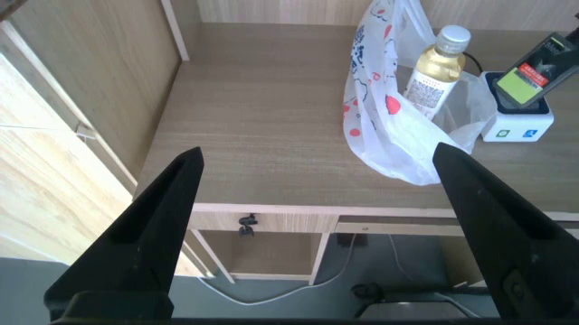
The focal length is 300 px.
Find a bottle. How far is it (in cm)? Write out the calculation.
Position in the image: (439, 68)
Edge pixels: (421, 57), (457, 80)
Size in the image = sqrt((457 - 421)^2 + (80 - 57)^2) = 43 px
Real size ≈ 6.0 cm
Depth = focal length * real size / size in the image = 300 * 6.0 / 43 = 41.9 cm
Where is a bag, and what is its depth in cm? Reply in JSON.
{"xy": [393, 136], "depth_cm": 43.7}
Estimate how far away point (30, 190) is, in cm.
53.5
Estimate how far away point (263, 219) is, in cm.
51.4
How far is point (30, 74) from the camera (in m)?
0.310
